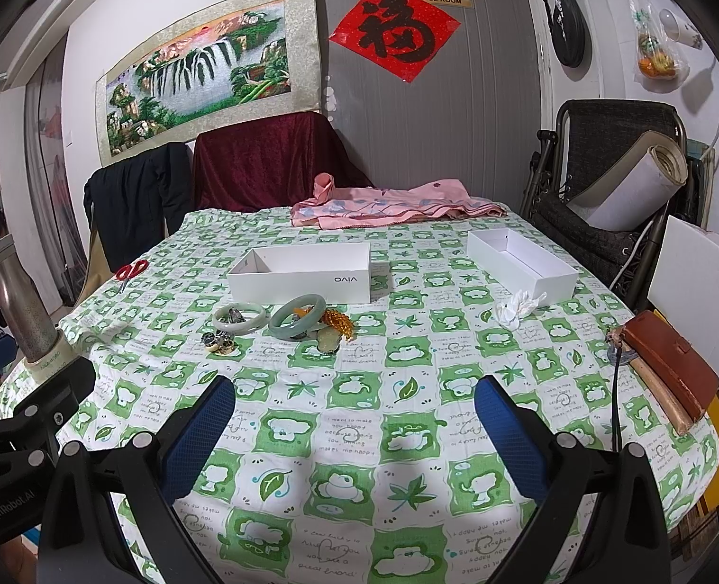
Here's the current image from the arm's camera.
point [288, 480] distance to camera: 16.3 cm
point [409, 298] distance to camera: 35.9 cm
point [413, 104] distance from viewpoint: 81.4 cm
